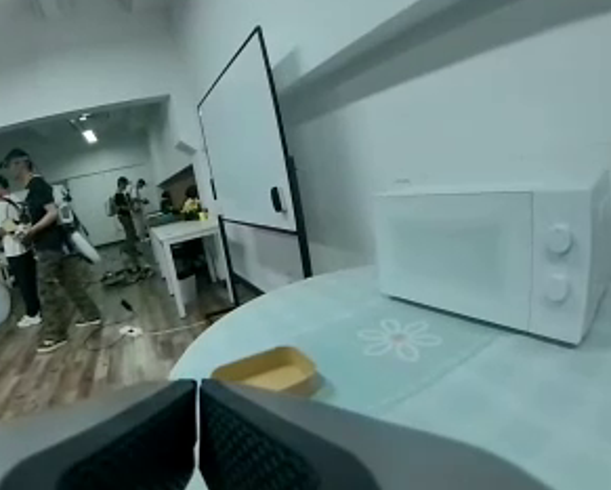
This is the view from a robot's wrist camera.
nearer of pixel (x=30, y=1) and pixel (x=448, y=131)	pixel (x=448, y=131)
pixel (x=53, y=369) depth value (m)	1.73
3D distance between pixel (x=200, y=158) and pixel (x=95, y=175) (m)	2.80
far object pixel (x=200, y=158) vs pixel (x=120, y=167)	pixel (x=120, y=167)
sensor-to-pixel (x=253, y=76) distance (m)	1.31
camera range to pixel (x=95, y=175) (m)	4.38
